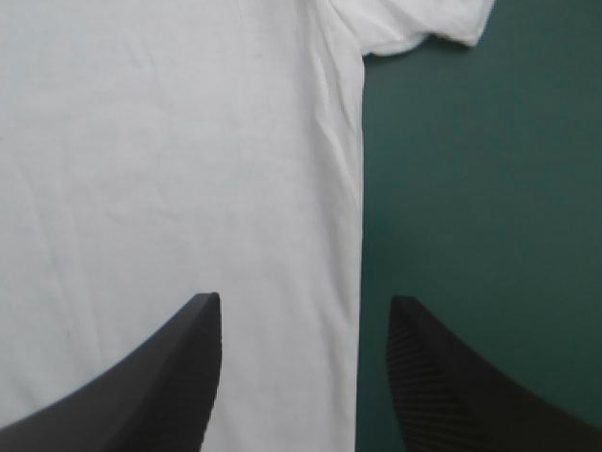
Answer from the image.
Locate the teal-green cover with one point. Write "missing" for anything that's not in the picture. (491, 237)
